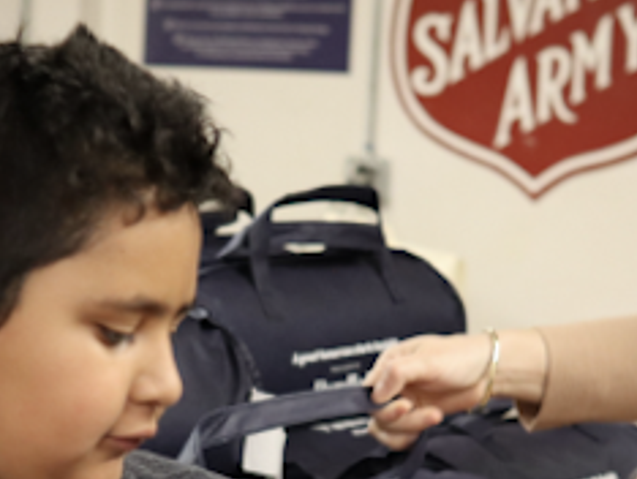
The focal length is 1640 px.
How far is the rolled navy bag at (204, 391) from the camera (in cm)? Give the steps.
Edge pixels: (203, 308), (163, 456)
Physical size: about 17.5 cm
Size in pixels = sqrt((203 - 163)^2 + (456 - 308)^2) = 153 px
Depth = focal length * physical size / size in pixels = 1640 * 17.5 / 153 = 187.6 cm
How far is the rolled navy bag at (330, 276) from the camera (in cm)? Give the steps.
Edge pixels: (257, 386), (430, 264)
Physical size: about 27.9 cm
Size in pixels = sqrt((430 - 257)^2 + (386 - 264)^2) = 212 px
Depth = focal length * physical size / size in pixels = 1640 * 27.9 / 212 = 215.8 cm
